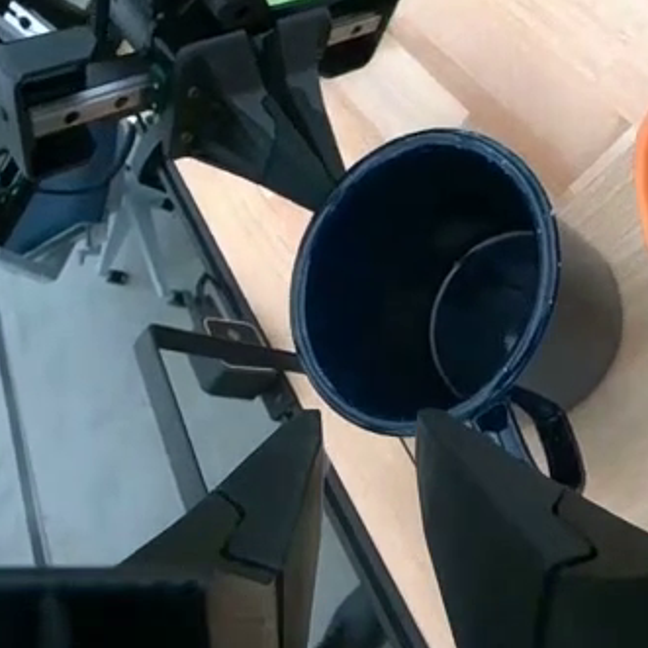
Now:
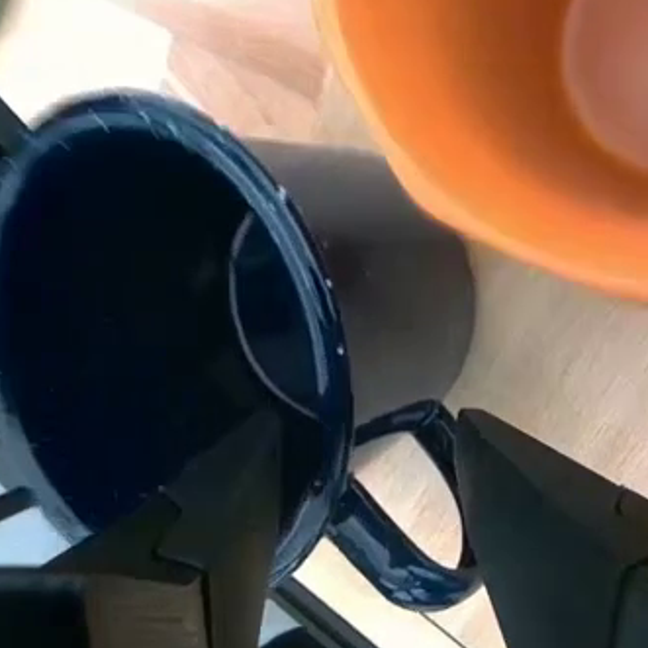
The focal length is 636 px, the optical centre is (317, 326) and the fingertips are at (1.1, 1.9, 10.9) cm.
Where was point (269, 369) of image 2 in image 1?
[438, 338]
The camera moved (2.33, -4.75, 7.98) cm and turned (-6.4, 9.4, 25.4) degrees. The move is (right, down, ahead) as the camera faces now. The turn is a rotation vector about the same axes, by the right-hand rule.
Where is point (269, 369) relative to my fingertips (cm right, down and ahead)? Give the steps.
In image 1: (438, 338)
Lens distortion: small
Corrected for the turn = (438, 338) rotated by (6.4, -9.4, -25.4) degrees = (314, 239)
Shift in y = 239 − 369 = -130 px
Pixels from centre = 239 − 326 = -87 px
Depth = (focal length × move down − pixels from centre × move ahead) ÷ shift = (636 × (-4.75) − (-87) × 7.98) ÷ (-130) = (-3021 − (-694.26)) ÷ (-130) = -2326.74 ÷ (-130) = 17.9 cm
Right of the camera = (x − centre x) × depth ÷ focal length = (269 − 317) × 17.9 ÷ 636 = -1.4 cm
Down from the camera = (y − centre y) × depth ÷ focal length = (369 − 326) × 17.9 ÷ 636 = 1.2 cm
From the fingertips = (right, down, depth) − fingertips = (-1.4, 1.2, 17.9) − (1.1, 1.9, 10.9) = (-2.5, -0.7, 7.0) cm
Between the fingers? no
